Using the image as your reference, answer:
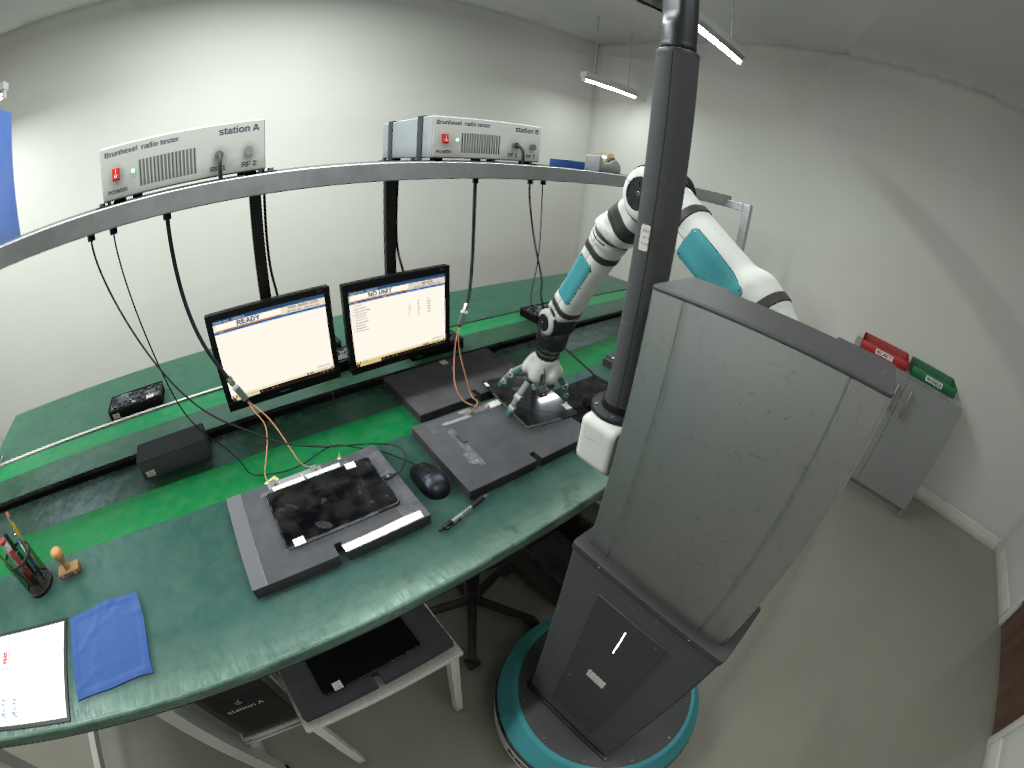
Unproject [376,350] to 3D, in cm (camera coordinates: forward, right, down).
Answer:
(118.9, -39.4, -9.7)

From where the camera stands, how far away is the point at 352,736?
919mm

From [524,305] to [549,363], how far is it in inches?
36.70

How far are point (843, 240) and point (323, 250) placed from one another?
329.6cm

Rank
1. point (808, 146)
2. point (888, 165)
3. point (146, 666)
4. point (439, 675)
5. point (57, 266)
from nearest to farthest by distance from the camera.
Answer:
1. point (146, 666)
2. point (439, 675)
3. point (57, 266)
4. point (888, 165)
5. point (808, 146)

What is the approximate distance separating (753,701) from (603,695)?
0.916m

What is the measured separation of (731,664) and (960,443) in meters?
2.188

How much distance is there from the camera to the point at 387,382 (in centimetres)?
118.9

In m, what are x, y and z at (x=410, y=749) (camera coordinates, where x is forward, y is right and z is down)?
(0.915, -0.305, 1.097)

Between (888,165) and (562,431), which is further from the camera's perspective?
(888,165)

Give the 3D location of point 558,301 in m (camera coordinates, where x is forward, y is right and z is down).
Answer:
(0.901, 0.100, -0.178)

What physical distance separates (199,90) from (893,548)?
4.527 metres

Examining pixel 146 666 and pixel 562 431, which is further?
pixel 562 431

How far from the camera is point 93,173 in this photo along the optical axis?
122.9cm

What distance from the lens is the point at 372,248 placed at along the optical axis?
8.497ft

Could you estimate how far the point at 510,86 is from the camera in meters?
2.601

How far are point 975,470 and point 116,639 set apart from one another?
3.839m

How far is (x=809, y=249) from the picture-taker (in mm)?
2215

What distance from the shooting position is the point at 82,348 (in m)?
1.538

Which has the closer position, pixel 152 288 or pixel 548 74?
pixel 152 288

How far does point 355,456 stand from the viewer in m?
0.902

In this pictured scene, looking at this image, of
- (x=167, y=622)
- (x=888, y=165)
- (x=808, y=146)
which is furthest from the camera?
(x=808, y=146)

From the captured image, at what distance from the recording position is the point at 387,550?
0.724m
